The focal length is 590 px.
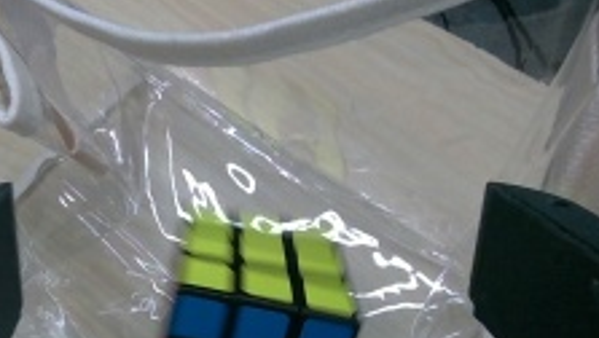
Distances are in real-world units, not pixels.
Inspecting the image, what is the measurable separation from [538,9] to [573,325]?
1.484 m

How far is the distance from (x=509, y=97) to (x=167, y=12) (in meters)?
0.226

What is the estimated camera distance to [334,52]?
0.391 m

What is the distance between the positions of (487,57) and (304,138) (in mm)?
143

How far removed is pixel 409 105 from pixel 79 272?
0.722ft

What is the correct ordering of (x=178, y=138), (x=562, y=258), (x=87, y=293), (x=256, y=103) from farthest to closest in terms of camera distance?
(x=256, y=103) → (x=178, y=138) → (x=87, y=293) → (x=562, y=258)

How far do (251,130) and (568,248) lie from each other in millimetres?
270

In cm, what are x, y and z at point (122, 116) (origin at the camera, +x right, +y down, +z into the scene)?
(-10.6, -3.1, 33.7)

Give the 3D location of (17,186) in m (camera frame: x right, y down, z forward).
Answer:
(-0.155, 0.010, 0.301)

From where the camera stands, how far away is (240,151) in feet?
1.106

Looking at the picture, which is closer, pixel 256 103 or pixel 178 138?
pixel 178 138

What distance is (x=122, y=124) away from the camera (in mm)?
334

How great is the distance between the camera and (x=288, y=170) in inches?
13.23

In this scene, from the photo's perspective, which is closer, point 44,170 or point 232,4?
point 44,170

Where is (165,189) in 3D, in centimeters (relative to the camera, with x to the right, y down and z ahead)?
(-7.5, 1.1, 31.6)

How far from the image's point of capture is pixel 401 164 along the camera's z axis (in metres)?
0.351

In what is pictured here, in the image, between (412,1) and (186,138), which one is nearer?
(412,1)

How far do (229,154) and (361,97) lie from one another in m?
0.093

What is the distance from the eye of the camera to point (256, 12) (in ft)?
1.318

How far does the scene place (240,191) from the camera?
324 millimetres

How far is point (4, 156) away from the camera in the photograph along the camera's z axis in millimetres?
310

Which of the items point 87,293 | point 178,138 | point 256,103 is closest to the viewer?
point 87,293

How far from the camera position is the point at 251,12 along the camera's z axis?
401 millimetres
